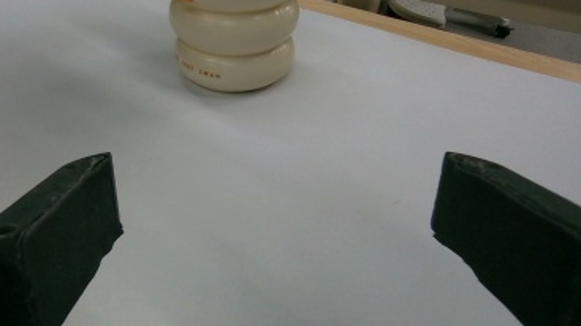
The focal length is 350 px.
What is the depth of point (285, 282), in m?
0.164
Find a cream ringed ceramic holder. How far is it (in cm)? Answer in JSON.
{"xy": [236, 21], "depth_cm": 23.8}
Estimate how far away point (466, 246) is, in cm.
8.1
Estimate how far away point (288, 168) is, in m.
0.219
